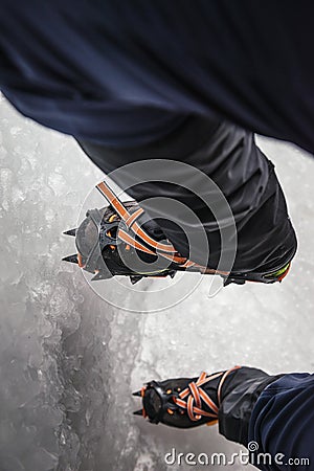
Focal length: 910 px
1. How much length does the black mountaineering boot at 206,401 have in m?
0.3 metres
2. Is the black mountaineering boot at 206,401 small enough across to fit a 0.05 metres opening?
no
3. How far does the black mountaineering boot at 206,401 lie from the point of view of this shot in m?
1.7 metres
